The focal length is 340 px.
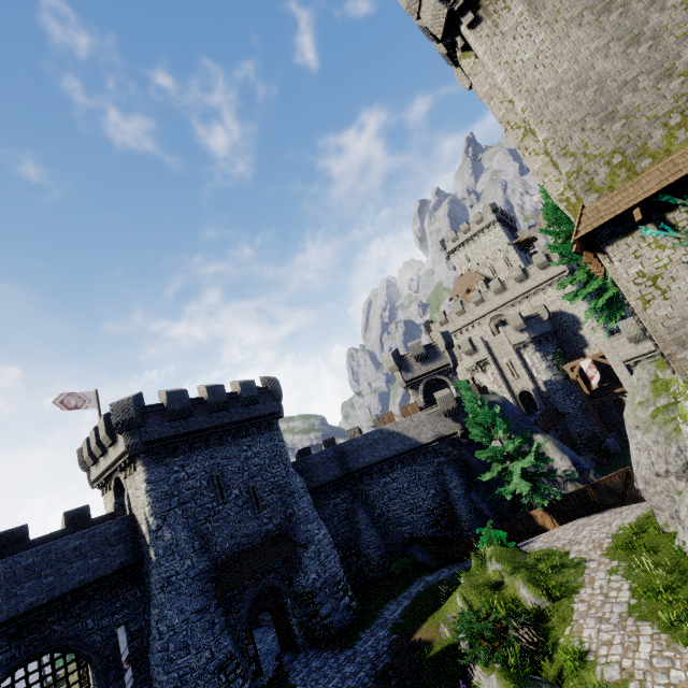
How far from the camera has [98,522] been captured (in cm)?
2211

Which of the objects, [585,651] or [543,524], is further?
[543,524]

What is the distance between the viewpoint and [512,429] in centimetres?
2880

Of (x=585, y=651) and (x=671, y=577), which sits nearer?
(x=585, y=651)

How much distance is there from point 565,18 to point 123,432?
2687 cm

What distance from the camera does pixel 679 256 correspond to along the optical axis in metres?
9.98

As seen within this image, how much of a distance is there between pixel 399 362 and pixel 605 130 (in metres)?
25.6

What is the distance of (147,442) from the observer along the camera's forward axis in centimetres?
1986

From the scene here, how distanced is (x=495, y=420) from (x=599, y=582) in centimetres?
1256

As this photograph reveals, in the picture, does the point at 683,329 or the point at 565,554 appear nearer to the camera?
the point at 683,329

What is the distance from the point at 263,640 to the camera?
23969 millimetres

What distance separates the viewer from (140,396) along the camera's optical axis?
68.1ft

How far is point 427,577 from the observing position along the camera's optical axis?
77.3 ft

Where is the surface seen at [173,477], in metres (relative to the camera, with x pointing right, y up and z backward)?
(-10.08, -7.91, -20.34)

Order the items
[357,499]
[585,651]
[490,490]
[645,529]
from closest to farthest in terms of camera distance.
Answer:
[585,651] < [645,529] < [490,490] < [357,499]

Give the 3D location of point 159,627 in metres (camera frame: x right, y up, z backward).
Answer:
(-9.19, -14.13, -17.16)

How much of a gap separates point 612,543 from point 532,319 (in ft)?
106

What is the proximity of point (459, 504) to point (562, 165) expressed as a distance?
2417 cm

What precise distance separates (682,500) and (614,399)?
33.6 metres

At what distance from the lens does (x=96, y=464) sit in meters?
24.4

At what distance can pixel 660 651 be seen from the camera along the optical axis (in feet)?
28.2

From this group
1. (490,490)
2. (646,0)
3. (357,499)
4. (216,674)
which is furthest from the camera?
(357,499)

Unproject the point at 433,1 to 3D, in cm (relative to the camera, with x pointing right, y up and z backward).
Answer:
(363, 1386, -1393)
